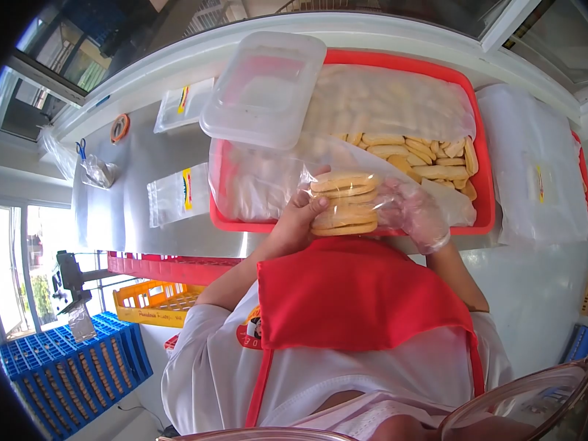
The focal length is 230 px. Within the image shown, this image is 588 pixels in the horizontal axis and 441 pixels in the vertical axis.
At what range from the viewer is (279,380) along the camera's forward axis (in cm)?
16.0

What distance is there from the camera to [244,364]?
175mm

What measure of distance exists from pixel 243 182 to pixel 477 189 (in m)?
0.526

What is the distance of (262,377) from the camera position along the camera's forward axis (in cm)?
16.2

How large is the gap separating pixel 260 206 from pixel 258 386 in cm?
32.4

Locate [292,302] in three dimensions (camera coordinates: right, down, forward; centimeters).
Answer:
(-0.3, 8.4, 22.2)

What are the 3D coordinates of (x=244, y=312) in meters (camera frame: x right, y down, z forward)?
(-0.059, 0.105, 0.241)

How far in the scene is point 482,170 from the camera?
371 mm

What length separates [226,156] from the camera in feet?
1.421

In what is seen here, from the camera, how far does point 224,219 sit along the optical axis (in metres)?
0.434

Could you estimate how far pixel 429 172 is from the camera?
403mm

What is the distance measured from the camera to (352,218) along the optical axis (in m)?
0.315

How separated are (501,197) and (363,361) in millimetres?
535

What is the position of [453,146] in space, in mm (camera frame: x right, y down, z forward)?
(360, -173, 399)

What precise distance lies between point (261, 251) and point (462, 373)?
1.031 ft

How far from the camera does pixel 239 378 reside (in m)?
0.163
